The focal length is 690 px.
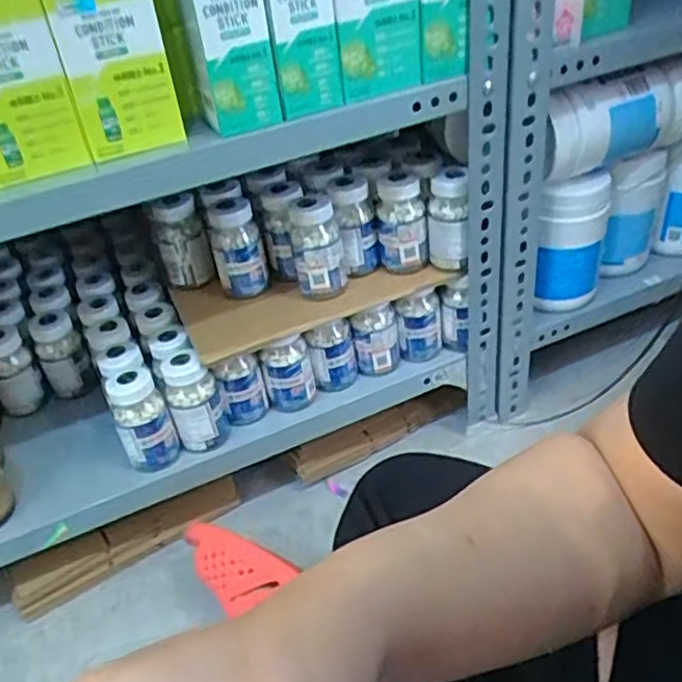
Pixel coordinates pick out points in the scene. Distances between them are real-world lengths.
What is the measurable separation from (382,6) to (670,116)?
366 millimetres

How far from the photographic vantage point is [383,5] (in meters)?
0.529

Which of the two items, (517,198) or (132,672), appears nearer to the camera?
(132,672)

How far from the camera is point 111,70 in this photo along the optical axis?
47.1 centimetres

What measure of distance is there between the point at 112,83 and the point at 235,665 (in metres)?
0.425

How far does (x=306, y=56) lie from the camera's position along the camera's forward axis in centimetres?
52.0

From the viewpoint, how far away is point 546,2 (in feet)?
1.895

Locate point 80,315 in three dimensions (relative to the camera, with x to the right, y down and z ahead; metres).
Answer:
(-0.282, -0.028, 0.744)

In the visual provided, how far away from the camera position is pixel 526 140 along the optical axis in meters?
0.641

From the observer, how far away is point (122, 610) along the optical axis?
0.682 metres

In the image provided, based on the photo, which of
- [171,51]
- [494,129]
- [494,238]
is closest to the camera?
[171,51]

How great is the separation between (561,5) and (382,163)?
21.8 cm

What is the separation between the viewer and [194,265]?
0.715m

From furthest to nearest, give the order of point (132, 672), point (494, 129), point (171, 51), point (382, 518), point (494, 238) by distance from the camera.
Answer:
point (494, 238) → point (494, 129) → point (382, 518) → point (171, 51) → point (132, 672)

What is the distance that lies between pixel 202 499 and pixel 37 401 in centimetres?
20.9

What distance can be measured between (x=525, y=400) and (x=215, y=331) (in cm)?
39.5

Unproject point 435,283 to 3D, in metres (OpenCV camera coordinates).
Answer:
(0.096, -0.059, 0.705)

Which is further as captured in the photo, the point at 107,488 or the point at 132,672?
the point at 107,488

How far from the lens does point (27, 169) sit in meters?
0.491

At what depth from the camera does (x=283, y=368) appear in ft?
2.252

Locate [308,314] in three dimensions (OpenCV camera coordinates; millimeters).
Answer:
(-33, -27, 688)

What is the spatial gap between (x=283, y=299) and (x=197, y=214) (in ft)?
0.412

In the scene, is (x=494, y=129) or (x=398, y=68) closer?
(x=398, y=68)
